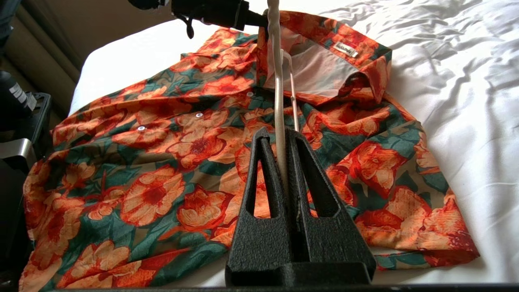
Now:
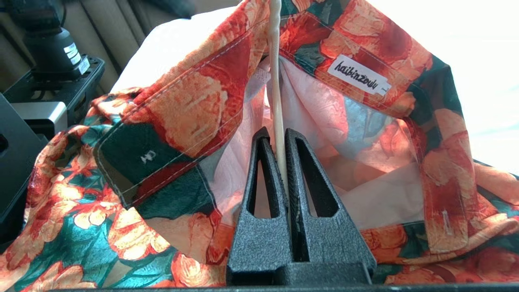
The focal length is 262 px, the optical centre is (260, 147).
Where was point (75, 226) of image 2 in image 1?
[92, 220]
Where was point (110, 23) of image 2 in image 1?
[31, 57]
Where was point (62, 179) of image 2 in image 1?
[59, 195]
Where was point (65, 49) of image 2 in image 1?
[11, 90]
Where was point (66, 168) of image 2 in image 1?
[59, 187]
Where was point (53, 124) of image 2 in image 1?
[25, 158]
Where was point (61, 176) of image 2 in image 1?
[57, 194]
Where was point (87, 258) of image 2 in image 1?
[113, 234]
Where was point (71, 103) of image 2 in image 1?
[33, 137]
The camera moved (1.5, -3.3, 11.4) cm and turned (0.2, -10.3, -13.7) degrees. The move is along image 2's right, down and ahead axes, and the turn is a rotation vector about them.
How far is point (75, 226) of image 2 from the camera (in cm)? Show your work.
Same point in image 1: (92, 220)
Lens distortion: small
Corrected for the turn = (92, 220) rotated by (-0.2, 10.3, 13.7) degrees = (141, 181)
Shift in x = 141 - 75 = 66 px
Pixels from centre = 141 - 260 = -119 px
Depth = (focal length * move right - pixels from centre * move ahead) / shift = (262 * 1.5 - (-119) * 11.4) / 66 = (393 - (-1356.6)) / 66 = 1749.6 / 66 = 26.5 cm
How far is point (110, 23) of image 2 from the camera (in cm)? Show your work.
Same point in image 1: (31, 57)
Lens distortion: small
Corrected for the turn = (31, 57) rotated by (-0.2, 10.3, 13.7) degrees = (126, 28)
Shift in x = 126 - 110 = 16 px
Pixels from centre = 126 - 260 = -134 px
Depth = (focal length * move right - pixels from centre * move ahead) / shift = (262 * 1.5 - (-134) * 11.4) / 16 = (393 - (-1527.6)) / 16 = 1920.6 / 16 = 120.0 cm
